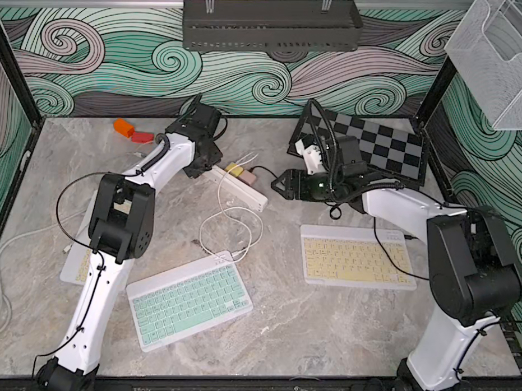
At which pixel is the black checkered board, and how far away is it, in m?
(395, 150), 1.109 m
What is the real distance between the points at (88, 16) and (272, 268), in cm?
76.1
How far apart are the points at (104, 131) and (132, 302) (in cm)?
52.6
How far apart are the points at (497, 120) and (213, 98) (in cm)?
69.6
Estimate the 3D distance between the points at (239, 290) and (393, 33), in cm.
75.9
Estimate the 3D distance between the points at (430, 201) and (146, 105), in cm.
85.4
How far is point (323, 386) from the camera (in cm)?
78.2
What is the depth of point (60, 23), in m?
1.043
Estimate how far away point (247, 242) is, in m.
0.943
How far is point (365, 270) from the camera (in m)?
0.925
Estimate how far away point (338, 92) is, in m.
1.221
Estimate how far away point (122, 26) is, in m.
1.052
